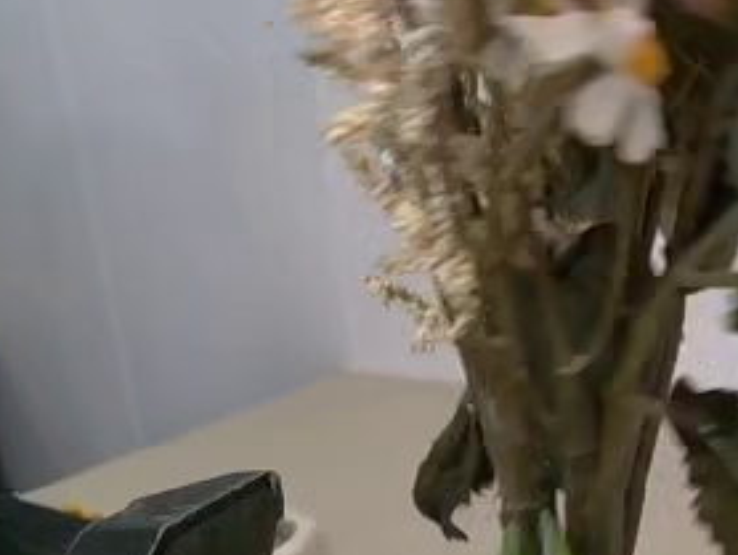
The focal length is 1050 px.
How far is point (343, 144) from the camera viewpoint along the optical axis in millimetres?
143

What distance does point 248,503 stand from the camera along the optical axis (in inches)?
3.93

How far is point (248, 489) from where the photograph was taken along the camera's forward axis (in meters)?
0.101

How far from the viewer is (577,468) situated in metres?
0.174
